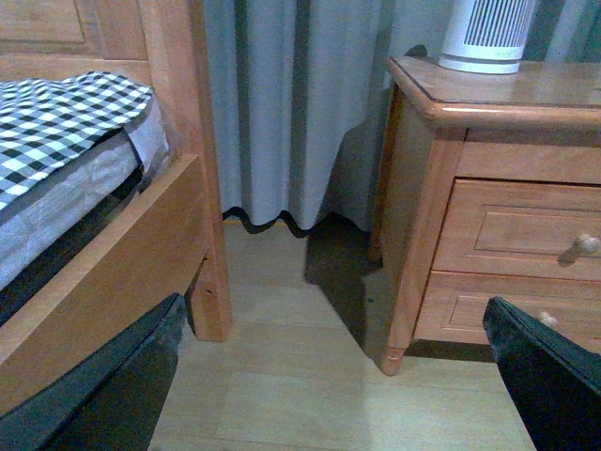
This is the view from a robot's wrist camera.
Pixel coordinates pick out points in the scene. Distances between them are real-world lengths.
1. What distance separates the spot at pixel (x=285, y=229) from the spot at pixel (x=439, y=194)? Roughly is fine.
66 cm
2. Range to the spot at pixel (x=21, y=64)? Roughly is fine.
46 cm
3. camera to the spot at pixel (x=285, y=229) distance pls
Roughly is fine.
108 cm
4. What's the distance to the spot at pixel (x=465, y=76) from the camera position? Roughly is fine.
54 cm
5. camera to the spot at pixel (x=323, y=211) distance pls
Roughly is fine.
104 cm
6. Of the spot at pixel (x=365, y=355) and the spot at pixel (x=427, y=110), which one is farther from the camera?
the spot at pixel (x=365, y=355)
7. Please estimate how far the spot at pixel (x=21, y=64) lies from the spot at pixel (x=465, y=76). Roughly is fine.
59 cm
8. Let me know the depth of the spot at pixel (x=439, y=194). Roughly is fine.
46 cm
